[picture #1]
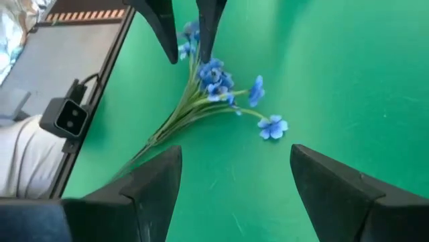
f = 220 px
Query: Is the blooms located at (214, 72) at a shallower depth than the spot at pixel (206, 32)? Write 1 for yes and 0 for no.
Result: 0
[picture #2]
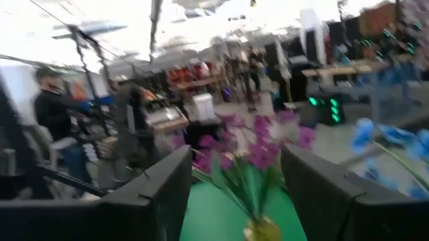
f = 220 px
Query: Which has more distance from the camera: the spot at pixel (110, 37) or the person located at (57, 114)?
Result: The spot at pixel (110, 37).
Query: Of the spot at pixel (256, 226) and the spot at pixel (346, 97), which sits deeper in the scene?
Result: The spot at pixel (346, 97) is the more distant one.
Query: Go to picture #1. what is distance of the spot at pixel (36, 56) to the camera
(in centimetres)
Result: Estimated at 172.3 cm.
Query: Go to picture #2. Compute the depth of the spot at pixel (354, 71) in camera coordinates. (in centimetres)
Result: I'd estimate 282.3 cm.
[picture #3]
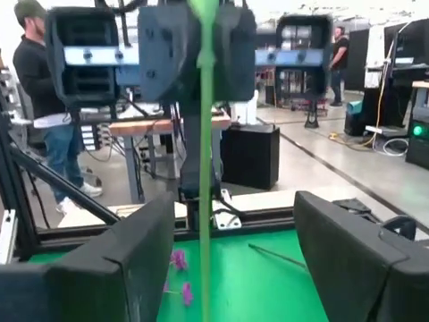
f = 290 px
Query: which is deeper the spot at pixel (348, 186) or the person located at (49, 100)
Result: The more distant is the spot at pixel (348, 186).
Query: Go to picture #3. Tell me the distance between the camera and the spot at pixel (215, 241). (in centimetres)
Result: 59.0 cm, roughly.
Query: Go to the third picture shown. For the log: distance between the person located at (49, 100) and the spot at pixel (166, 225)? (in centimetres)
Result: Close to 232.2 cm.
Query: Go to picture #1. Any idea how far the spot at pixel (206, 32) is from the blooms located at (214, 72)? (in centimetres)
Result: Approximately 9.5 cm.
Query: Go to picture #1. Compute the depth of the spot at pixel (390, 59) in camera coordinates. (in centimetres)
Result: Depth: 31.0 cm.
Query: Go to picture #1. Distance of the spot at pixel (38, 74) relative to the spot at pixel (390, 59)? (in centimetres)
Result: roughly 205.5 cm
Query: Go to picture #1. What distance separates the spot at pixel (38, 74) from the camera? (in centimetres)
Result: 161.7 cm.
